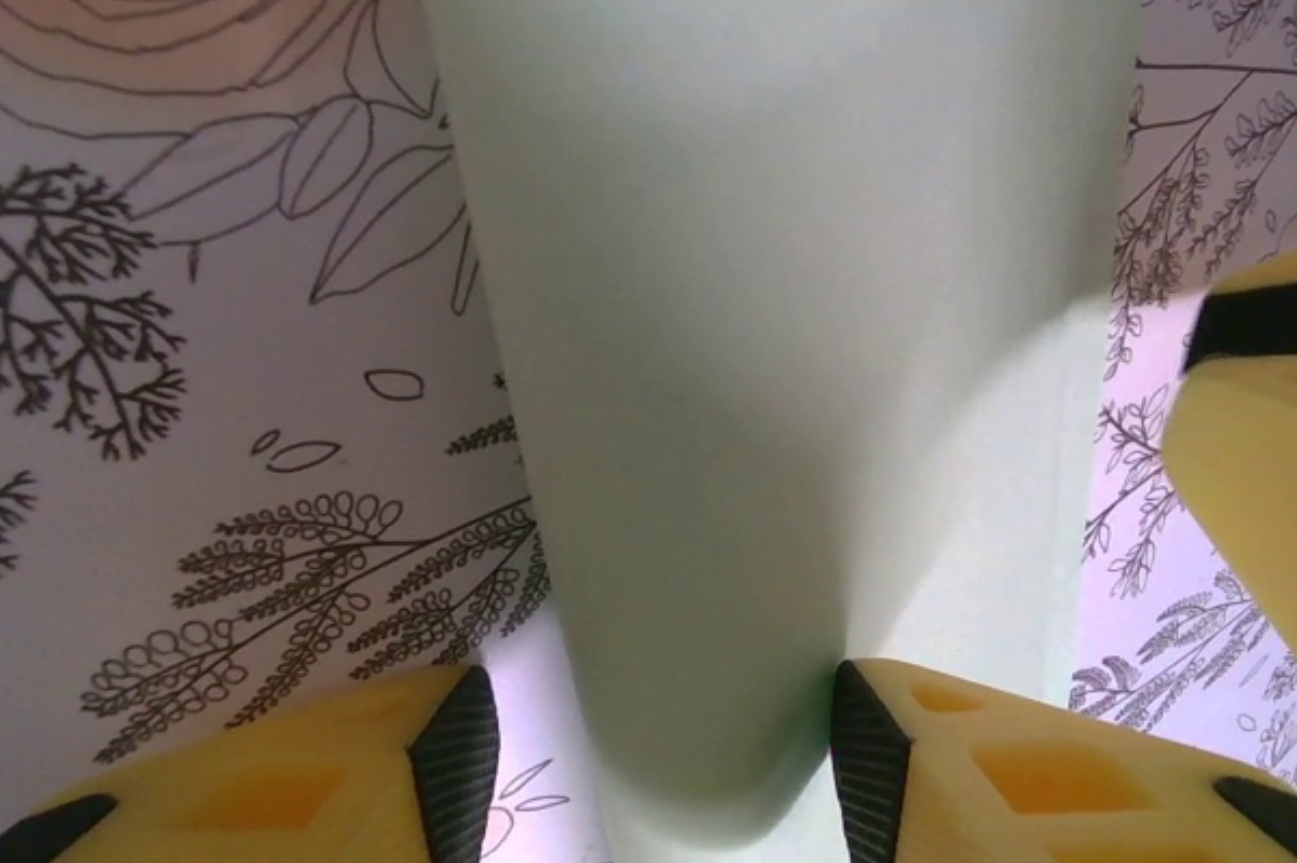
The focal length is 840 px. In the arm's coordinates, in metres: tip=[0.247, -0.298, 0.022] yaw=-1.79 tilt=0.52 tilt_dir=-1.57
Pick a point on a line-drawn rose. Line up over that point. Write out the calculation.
Line-drawn rose: at (169, 1)
Going straight down, the gripper lands at: (642, 676)
Error right in the image ≈ -0.035 m
Error up in the image ≈ 0.071 m
Image right, in the arm's axes = (cos(yaw), sin(yaw)) = (cos(-1.79), sin(-1.79)) = (-0.217, -0.976)
Image up, in the arm's axes = (-sin(yaw), cos(yaw)) = (0.976, -0.217)
Move = error right × image right + error up × image up = -0.035 × (-0.217, -0.976) + 0.071 × (0.976, -0.217) = (0.077, 0.019) m
Target = tip + move = (0.247, -0.298) + (0.077, 0.019) = (0.324, -0.279) m
Length of the move = √(0.077² + 0.019²) = 0.079 m
Lined up before moving (within 0.02 m)? 0.079 ≥ 0.02, so no
